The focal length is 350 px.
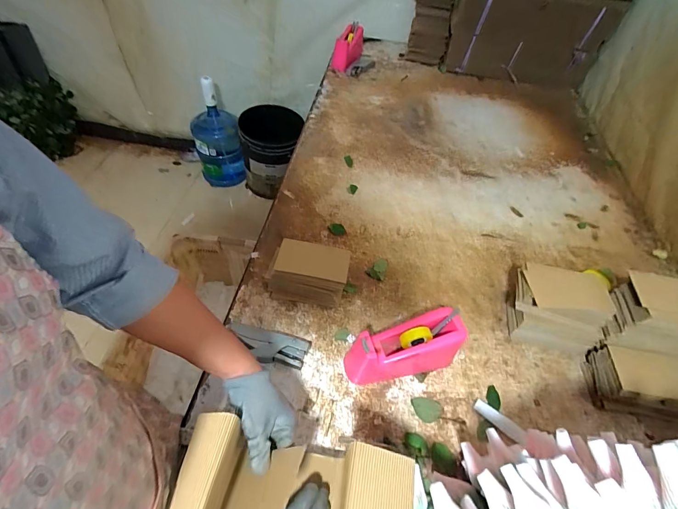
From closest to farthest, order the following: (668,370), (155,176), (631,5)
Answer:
(668,370) < (631,5) < (155,176)

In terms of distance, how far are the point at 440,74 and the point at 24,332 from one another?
1.454 m

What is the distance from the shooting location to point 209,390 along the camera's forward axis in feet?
1.888

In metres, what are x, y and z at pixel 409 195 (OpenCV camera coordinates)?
(0.187, -0.159, 0.924)

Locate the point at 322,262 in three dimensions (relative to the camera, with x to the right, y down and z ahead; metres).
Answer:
(-0.031, 0.016, 0.649)

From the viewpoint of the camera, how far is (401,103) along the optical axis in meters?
1.171

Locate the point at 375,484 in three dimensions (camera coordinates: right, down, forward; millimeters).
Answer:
(41, 261, 391)

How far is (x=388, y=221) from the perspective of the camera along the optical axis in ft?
2.806

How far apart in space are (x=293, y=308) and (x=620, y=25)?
1556mm

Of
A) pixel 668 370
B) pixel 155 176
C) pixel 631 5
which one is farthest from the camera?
pixel 155 176

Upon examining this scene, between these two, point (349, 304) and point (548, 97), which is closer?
point (349, 304)

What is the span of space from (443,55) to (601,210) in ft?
2.639

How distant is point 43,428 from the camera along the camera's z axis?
0.228 m

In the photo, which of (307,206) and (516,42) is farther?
(516,42)

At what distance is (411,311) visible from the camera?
0.710m

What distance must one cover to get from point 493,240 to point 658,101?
0.784 meters

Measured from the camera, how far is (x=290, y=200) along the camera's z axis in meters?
0.864

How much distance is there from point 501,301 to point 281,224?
518 millimetres

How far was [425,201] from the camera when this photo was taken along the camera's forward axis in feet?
2.996

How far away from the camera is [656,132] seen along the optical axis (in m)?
1.061

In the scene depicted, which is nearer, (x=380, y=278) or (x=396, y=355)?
(x=396, y=355)

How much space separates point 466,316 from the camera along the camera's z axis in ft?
2.340

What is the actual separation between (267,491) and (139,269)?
31.0cm
